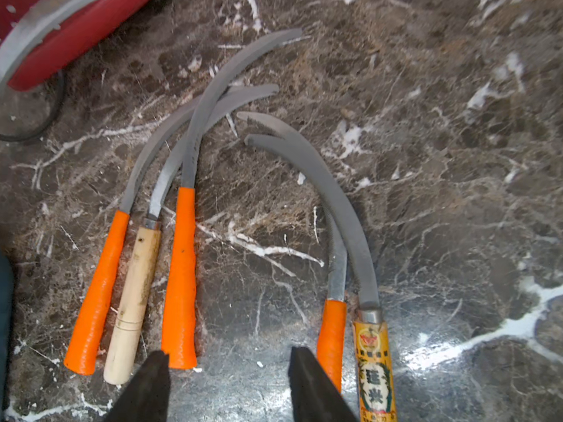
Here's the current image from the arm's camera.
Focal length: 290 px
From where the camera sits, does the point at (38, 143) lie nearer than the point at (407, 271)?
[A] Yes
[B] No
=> B
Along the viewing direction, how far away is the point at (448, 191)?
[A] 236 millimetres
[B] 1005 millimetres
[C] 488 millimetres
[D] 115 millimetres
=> A
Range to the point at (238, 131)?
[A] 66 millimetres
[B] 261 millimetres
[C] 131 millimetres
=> B
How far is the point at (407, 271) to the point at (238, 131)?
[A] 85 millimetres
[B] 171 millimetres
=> B
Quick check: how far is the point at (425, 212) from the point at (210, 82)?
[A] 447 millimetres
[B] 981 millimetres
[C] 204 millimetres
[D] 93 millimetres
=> C
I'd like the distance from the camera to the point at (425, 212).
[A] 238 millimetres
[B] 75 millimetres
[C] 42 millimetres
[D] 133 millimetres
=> A
